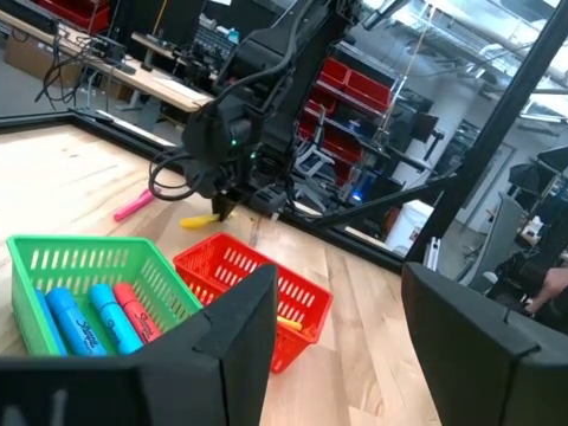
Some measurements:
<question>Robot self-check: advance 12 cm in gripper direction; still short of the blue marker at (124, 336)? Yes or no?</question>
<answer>Yes.</answer>
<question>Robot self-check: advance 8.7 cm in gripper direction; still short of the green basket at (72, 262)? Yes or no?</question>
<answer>Yes.</answer>
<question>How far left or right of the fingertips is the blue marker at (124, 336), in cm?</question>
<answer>Probably 15.1 cm left.</answer>
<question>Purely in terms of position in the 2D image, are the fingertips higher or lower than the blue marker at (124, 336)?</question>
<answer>The fingertips are higher in the 2D image.</answer>
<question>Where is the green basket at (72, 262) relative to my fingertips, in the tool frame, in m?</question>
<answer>It's 0.205 m left, 0.087 m down and 0.185 m forward.</answer>
